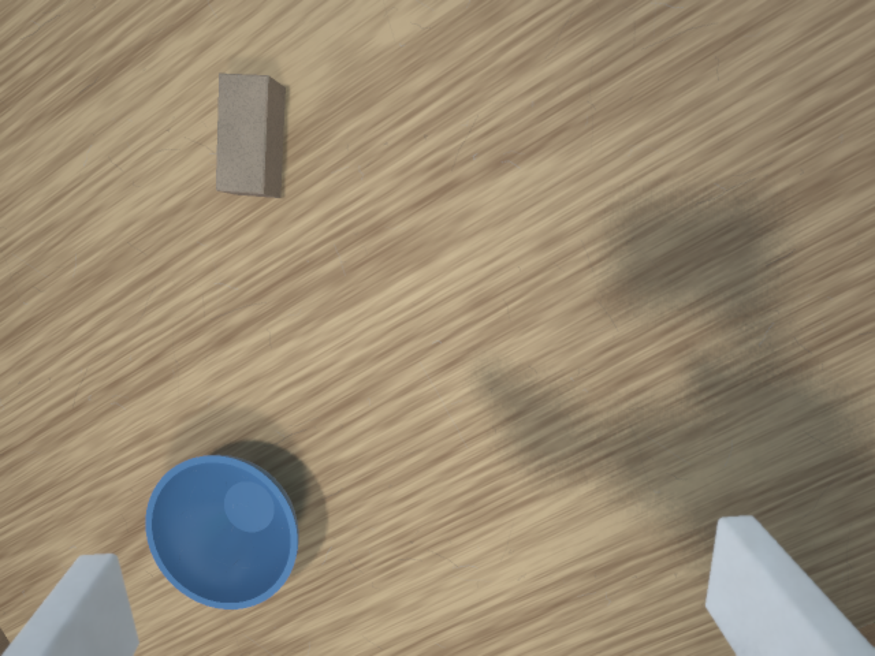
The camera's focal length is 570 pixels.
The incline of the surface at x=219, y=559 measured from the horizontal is 51 deg.
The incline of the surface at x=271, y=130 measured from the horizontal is 88 deg.
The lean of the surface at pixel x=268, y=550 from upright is 42 deg.
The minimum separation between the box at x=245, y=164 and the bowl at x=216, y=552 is 13.8 cm.
